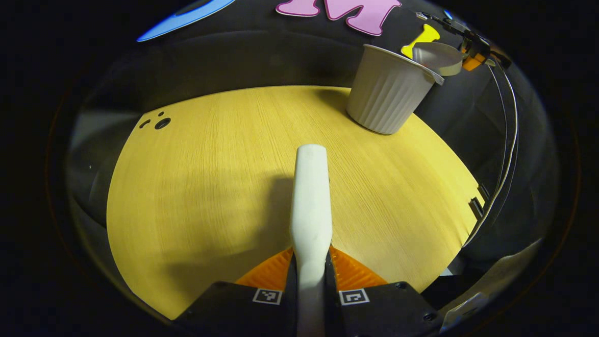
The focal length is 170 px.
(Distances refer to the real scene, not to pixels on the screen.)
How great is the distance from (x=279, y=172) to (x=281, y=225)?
0.328 feet

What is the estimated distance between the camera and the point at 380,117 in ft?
1.140

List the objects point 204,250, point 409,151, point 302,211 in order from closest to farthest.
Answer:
point 302,211 → point 204,250 → point 409,151

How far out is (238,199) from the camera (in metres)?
0.226

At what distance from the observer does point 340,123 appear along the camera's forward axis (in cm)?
37.9

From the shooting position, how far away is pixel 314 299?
7.7 centimetres

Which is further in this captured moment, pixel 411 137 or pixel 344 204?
pixel 411 137

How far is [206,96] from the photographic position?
39.9cm

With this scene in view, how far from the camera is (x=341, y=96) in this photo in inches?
19.27

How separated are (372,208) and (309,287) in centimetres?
19.5

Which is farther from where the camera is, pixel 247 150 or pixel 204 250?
pixel 247 150

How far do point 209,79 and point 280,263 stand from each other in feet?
1.677

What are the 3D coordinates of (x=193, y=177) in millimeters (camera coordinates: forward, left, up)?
(236, 181, -16)

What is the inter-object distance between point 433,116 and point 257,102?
0.927m

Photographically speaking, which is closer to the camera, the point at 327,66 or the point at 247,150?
the point at 247,150

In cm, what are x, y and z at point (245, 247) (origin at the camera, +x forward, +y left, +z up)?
(18.3, 7.3, -11.7)

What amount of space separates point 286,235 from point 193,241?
13.7 cm

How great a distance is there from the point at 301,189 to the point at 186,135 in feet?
1.040

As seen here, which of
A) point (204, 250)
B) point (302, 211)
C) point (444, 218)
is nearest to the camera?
point (302, 211)

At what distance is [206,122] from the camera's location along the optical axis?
325mm

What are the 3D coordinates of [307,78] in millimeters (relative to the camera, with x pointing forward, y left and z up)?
(470, -22, 343)

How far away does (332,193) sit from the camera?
253 millimetres

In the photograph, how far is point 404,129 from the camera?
0.430 m
